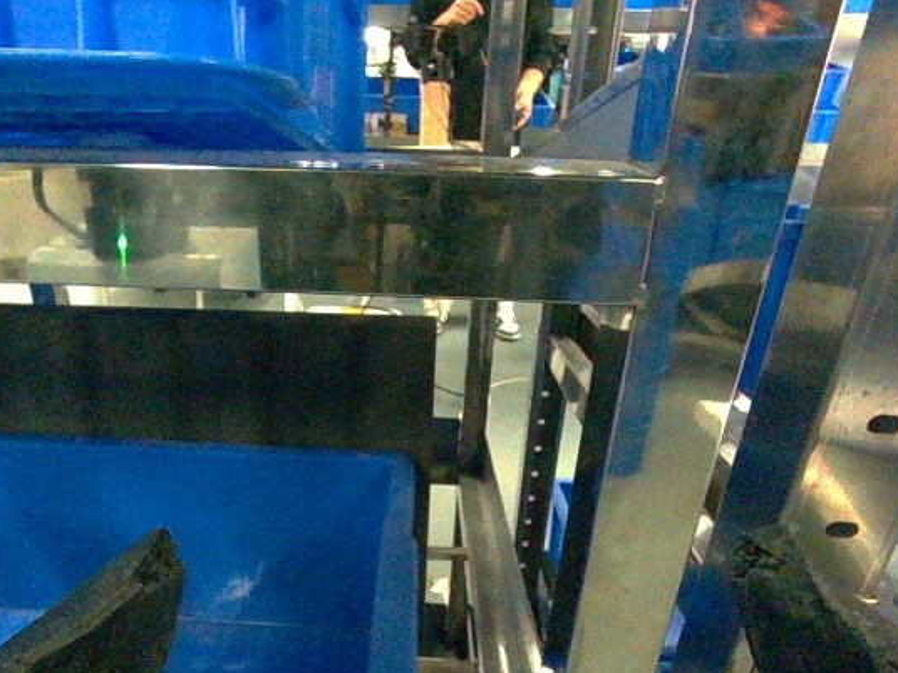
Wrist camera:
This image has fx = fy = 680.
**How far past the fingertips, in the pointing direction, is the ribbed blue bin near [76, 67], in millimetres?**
Approximately 105 millimetres.

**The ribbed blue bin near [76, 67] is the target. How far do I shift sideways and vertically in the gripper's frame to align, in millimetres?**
Left 88 millimetres and up 58 millimetres.

